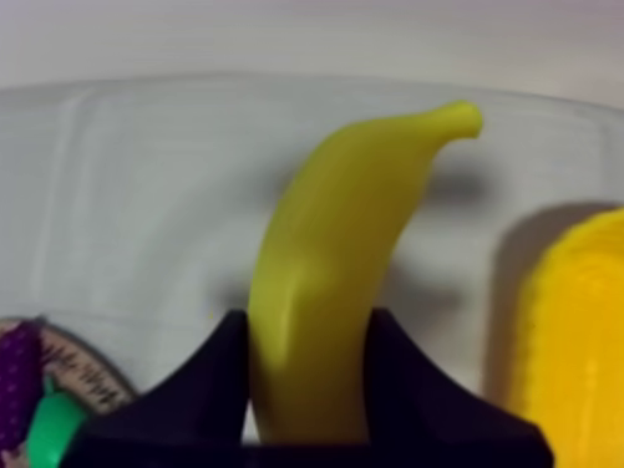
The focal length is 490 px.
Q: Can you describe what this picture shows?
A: A blurry close-up shows a yellow banana between dark gripper fingers over a pale surface, with a yellow object on the right and a round item with purple and green things at the lower left.
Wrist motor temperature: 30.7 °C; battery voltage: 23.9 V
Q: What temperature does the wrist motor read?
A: The wrist motor reads 30.7 °C.
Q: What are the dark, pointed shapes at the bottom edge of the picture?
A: The gripper's fingers
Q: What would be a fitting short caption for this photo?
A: Gripper holding a toy banana
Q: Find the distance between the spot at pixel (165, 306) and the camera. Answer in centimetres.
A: Roughly 34.9 centimeters
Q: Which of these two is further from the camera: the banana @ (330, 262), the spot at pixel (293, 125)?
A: The spot at pixel (293, 125)
